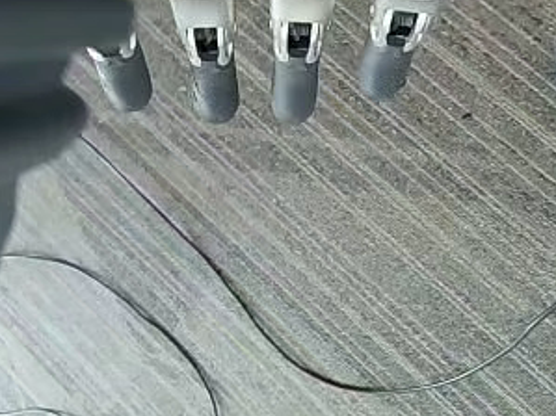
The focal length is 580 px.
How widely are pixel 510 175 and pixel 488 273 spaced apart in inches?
4.75

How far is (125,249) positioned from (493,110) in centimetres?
53.5

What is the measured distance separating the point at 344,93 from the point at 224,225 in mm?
253

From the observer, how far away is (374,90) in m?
0.209

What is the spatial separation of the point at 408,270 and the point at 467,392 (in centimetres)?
16.1

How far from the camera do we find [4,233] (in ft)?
0.268

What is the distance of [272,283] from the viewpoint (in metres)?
0.809

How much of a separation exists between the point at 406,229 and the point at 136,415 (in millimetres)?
516

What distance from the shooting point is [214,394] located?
863 millimetres

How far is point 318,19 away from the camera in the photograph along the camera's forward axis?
168mm

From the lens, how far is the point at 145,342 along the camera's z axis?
2.865 feet

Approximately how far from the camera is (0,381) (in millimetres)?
1009

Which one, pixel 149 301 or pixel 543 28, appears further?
pixel 149 301

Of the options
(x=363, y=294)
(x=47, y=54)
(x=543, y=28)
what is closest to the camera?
(x=47, y=54)

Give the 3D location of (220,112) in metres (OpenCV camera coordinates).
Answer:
(-0.022, -0.035, 0.217)

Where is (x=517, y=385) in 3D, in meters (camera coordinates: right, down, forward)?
(0.277, 0.207, 0.706)

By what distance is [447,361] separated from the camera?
739 mm

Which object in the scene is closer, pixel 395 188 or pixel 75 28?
pixel 75 28

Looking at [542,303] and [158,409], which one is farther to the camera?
[158,409]

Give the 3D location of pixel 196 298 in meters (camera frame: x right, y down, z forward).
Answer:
(-0.118, 0.131, 0.836)

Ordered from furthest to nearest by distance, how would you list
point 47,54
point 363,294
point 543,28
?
point 363,294 → point 543,28 → point 47,54

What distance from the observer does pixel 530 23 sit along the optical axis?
23.61 inches

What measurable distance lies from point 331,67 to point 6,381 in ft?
2.539
